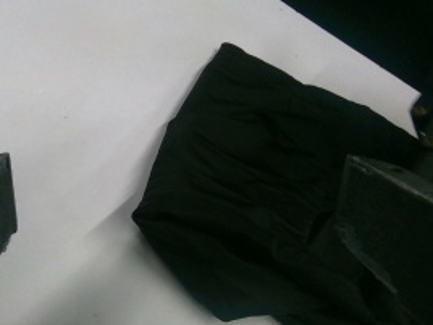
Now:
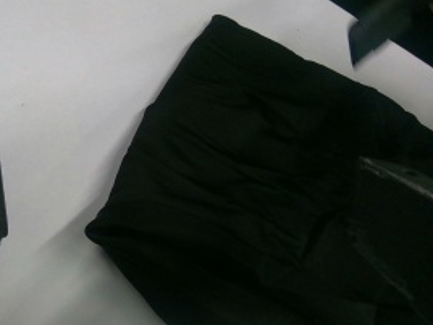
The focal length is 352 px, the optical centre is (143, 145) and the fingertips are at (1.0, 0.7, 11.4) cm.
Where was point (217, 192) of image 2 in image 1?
[233, 190]
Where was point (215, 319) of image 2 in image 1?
[235, 292]
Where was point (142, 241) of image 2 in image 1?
[176, 227]
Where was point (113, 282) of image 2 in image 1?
[152, 259]
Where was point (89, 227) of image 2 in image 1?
[135, 213]
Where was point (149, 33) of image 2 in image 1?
[167, 58]
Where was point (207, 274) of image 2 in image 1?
[228, 255]
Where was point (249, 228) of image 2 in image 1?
[260, 220]
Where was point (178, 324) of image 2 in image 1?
[203, 295]
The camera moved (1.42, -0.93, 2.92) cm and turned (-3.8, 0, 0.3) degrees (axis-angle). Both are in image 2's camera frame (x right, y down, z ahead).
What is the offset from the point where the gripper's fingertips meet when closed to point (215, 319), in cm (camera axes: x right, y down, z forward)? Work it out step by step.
Match in image 1: (235, 292)
Lens distortion: small
With the camera's turn undone = (235, 292) rotated by (3.8, 0, -0.3) degrees = (233, 265)
Shift in y = 265 - 319 = -54 px
Pixels from centre = 265 - 145 = 120 px
Depth = (focal length * move down - pixels from centre * move ahead) / shift = (352 * (-0.93) - 120 * 2.92) / (-54) = (-327.36 - 350.4) / (-54) = -677.76 / (-54) = 12.6 cm
Right of the camera = (x - centre x) * depth / focal length = (215 - 143) * 12.6 / 352 = 2.6 cm
Down from the camera = (y - centre y) * depth / focal length = (319 - 145) * 12.6 / 352 = 6.2 cm
Offset = (right, down, depth) - fingertips = (2.6, 6.2, 12.6) - (1.0, 0.7, 11.4) = (1.6, 5.5, 1.2) cm
If I closed now, would that point be between the fingertips? no
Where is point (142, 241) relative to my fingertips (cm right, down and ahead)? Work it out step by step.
Match in image 1: (176, 227)
Lens distortion: small
With the camera's turn undone = (176, 227) rotated by (3.8, 0, -0.3) degrees = (176, 203)
Shift in y = 203 - 241 = -38 px
Pixels from centre = 203 - 145 = 58 px
Depth = (focal length * move down - pixels from centre * move ahead) / shift = (352 * (-0.93) - 58 * 2.92) / (-38) = (-327.36 - 169.36) / (-38) = -496.72 / (-38) = 13.1 cm
Right of the camera = (x - centre x) * depth / focal length = (142 - 143) * 13.1 / 352 = 0.0 cm
Down from the camera = (y - centre y) * depth / focal length = (241 - 145) * 13.1 / 352 = 3.6 cm
Offset = (right, down, depth) - fingertips = (0.0, 3.6, 13.1) - (1.0, 0.7, 11.4) = (-1.0, 2.9, 1.7) cm
If I closed now, would that point be between the fingertips? no
